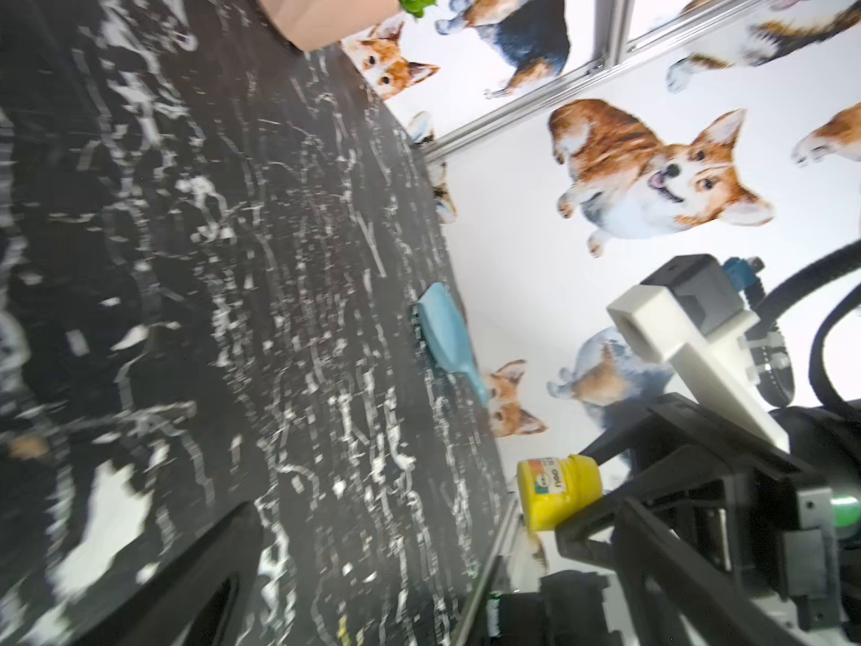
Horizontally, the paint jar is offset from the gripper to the right.
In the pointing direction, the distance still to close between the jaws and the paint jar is 2.5 inches.
